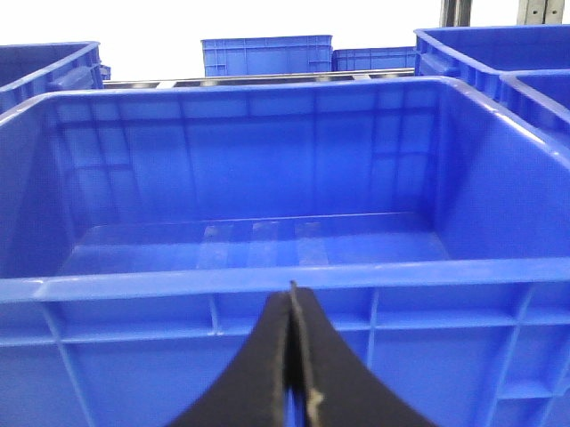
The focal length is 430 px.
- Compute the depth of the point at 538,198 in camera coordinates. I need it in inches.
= 11.1
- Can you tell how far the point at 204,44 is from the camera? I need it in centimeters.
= 119.0
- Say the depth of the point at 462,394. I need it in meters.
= 0.212
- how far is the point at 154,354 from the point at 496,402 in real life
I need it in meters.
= 0.161
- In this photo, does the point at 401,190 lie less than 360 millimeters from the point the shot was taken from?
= No.
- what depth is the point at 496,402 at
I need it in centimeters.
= 20.9
